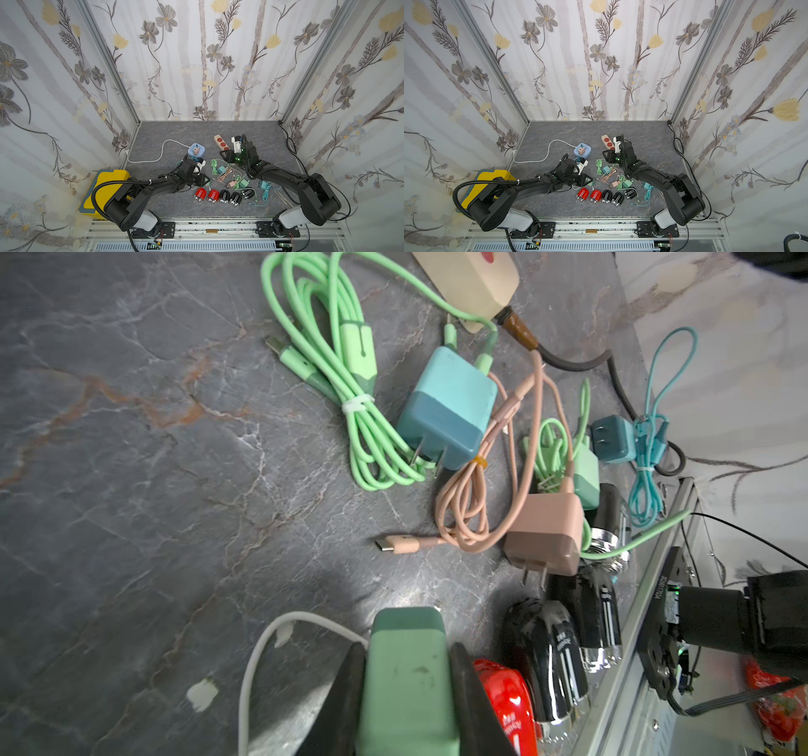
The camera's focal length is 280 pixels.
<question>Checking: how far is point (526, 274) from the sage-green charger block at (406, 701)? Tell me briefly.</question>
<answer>Roughly 33.4 centimetres in a straight line.</answer>
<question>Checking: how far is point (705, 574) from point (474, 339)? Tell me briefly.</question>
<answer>Roughly 57.5 centimetres in a straight line.</answer>
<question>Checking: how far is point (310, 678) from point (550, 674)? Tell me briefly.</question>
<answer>Roughly 13.0 centimetres in a straight line.</answer>
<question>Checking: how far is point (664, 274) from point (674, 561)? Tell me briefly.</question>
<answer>Roughly 42.7 centimetres in a straight line.</answer>
